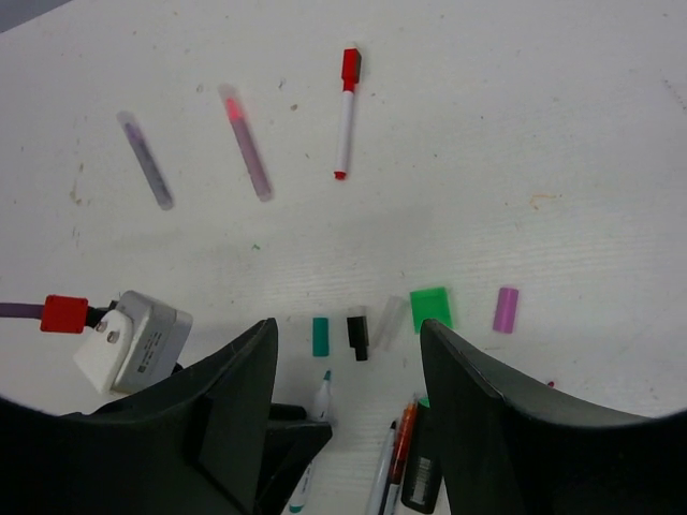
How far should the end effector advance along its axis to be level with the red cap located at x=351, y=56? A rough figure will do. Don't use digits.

Twenty-six centimetres.

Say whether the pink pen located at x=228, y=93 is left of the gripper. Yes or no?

Yes.

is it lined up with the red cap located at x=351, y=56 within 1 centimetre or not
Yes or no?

No.

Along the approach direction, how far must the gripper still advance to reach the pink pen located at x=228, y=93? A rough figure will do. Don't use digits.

Twenty-nine centimetres.

